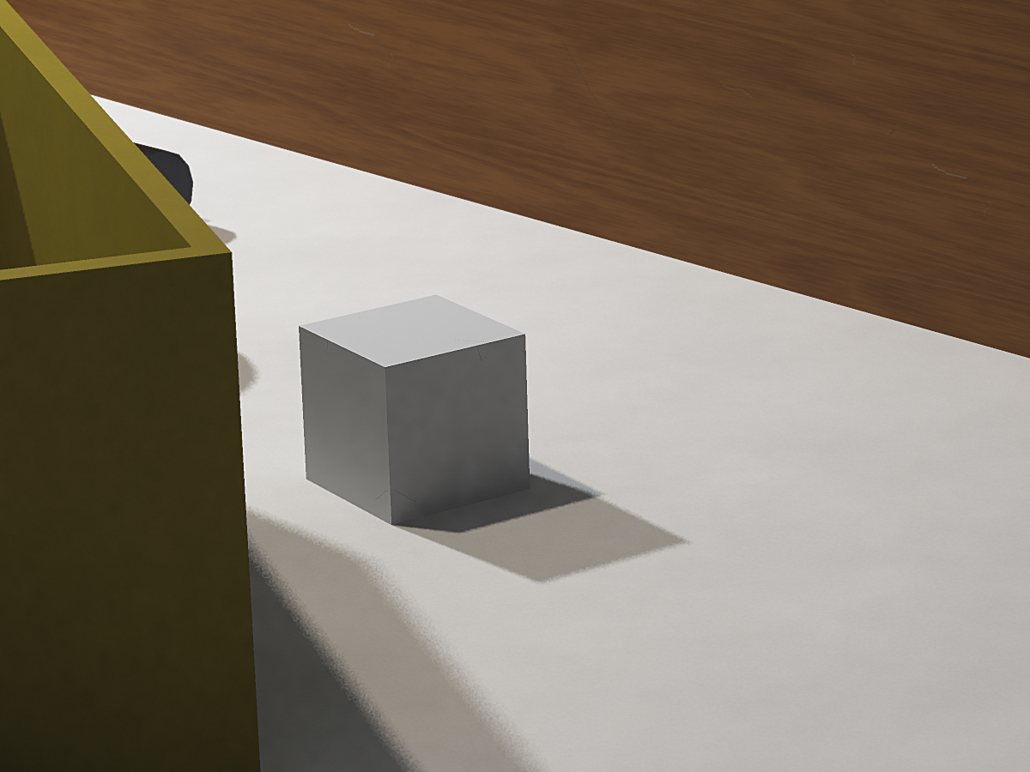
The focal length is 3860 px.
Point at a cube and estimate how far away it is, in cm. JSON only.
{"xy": [415, 407], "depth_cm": 96.6}
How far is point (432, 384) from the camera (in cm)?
96.7
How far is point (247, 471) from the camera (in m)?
1.01
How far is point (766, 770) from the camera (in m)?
0.83
